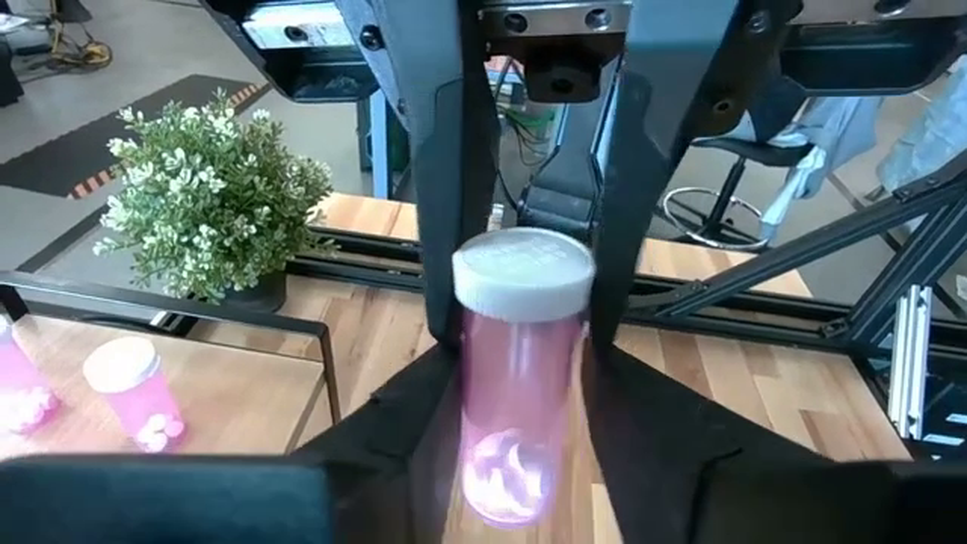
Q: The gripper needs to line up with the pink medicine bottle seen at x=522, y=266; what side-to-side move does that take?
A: 4 mm left
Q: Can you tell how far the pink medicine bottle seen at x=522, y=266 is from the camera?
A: 91 mm
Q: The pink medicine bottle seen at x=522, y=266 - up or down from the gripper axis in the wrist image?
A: up
